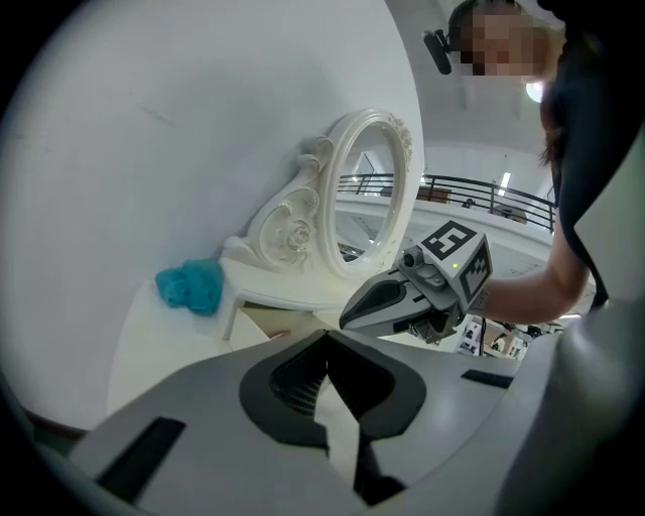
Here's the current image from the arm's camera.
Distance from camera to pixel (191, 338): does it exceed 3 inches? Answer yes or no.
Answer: Yes.
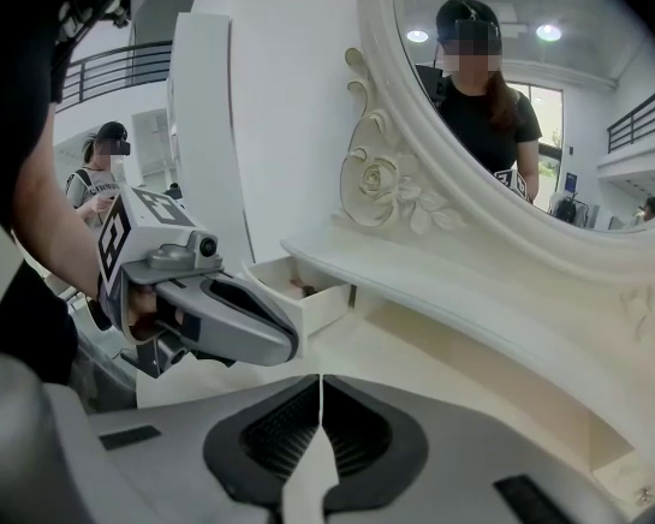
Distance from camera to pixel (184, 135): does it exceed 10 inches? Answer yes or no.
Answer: Yes.
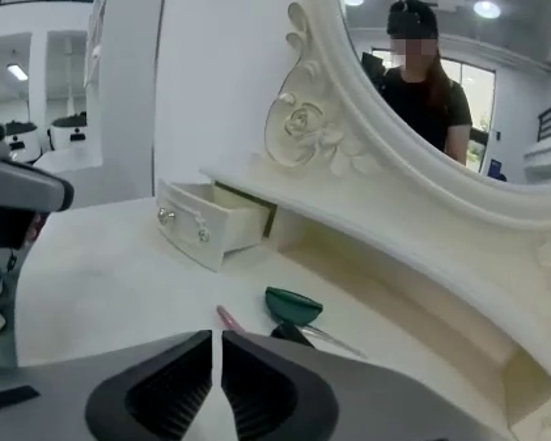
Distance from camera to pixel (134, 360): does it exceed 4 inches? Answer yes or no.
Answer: No.
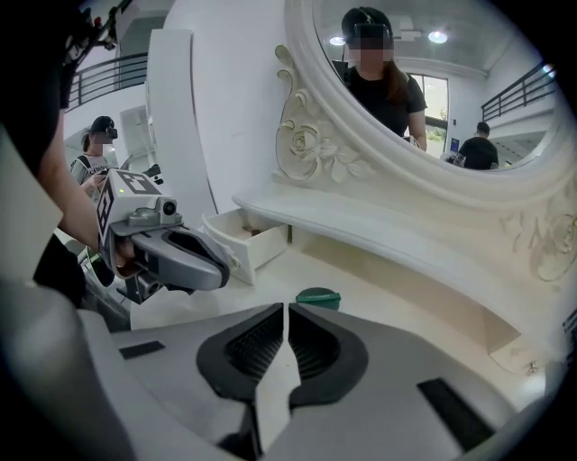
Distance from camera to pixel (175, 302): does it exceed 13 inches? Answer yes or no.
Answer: No.
